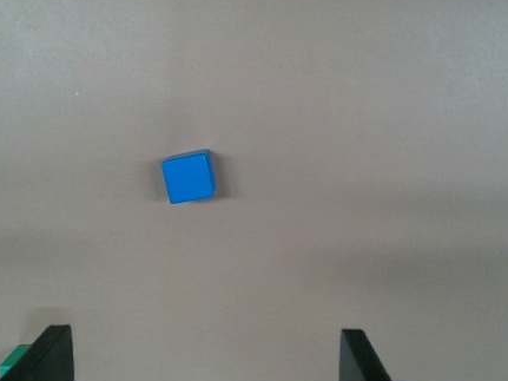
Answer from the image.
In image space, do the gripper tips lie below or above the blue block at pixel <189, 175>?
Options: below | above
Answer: below
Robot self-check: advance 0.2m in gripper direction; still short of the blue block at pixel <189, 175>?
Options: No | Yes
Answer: Yes
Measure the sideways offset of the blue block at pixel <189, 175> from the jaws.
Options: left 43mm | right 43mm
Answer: left 43mm
